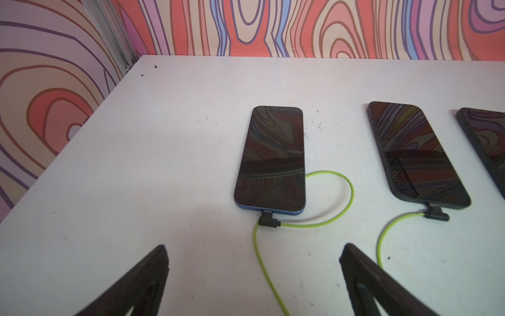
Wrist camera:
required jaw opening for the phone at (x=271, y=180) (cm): 7.1
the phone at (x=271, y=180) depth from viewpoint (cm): 18.8
